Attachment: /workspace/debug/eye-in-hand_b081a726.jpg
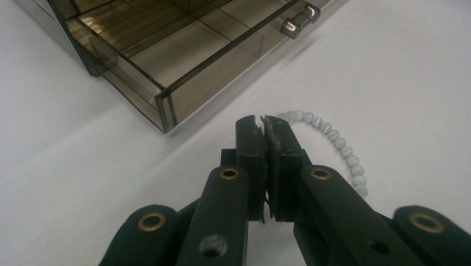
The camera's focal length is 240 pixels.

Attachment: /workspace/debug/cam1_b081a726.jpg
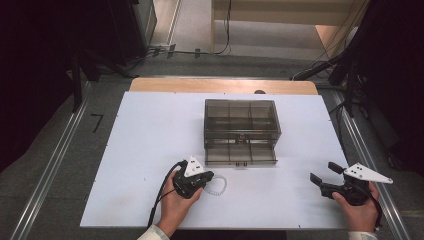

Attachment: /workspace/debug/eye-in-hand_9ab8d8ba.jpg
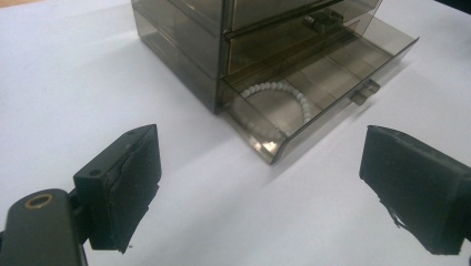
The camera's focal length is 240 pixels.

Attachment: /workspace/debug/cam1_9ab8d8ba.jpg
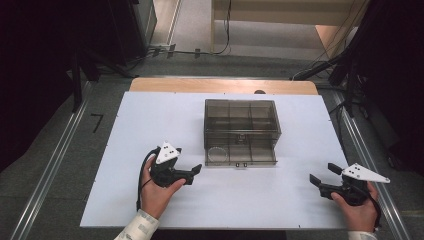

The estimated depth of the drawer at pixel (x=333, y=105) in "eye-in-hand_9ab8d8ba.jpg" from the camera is 17.9 centimeters.
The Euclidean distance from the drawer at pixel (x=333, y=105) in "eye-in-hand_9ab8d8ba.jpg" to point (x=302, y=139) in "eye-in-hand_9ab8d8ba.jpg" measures 3.4 centimeters.
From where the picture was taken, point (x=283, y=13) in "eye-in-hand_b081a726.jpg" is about 14.5 centimeters away.
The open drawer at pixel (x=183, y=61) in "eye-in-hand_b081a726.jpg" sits 15.6 centimeters from the camera.
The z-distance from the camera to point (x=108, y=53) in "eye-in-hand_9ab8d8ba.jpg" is 23.1 centimeters.
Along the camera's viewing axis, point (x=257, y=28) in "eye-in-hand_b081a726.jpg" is 13.2 centimeters out.
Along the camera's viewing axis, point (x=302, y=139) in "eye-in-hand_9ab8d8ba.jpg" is 18.6 centimeters out.
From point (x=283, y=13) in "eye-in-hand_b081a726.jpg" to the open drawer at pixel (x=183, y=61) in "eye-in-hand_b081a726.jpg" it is 6.9 centimeters.
